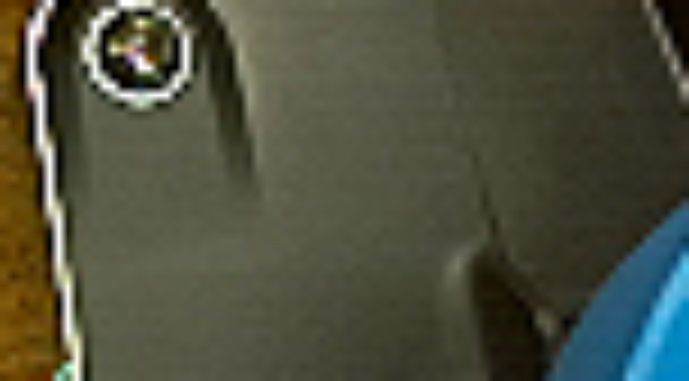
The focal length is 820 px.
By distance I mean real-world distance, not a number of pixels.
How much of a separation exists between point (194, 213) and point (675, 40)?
357 mm

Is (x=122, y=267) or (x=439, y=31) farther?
(x=439, y=31)

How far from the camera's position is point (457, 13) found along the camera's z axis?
1.787 feet

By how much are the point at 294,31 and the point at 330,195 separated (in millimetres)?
97

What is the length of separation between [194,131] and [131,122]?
3.2 cm

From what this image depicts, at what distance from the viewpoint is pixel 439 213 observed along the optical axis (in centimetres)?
44.7

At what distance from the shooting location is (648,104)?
54.9cm

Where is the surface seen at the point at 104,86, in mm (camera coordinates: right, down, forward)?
(-122, -53, 428)

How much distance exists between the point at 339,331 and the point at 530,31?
25.7cm

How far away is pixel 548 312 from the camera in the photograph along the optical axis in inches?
15.53

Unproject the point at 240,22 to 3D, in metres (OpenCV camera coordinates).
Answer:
(-0.057, -0.092, 0.458)

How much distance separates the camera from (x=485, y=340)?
42.3 centimetres

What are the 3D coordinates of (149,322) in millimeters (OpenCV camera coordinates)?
(-95, 64, 404)

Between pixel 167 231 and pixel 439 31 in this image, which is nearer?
pixel 167 231

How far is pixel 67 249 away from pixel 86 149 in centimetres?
5.2

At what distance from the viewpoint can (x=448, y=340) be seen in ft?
1.392

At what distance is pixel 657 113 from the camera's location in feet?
1.800

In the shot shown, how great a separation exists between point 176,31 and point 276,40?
0.177 ft

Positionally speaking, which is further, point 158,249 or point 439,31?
point 439,31

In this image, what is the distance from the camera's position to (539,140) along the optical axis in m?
0.518

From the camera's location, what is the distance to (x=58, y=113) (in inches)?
16.76
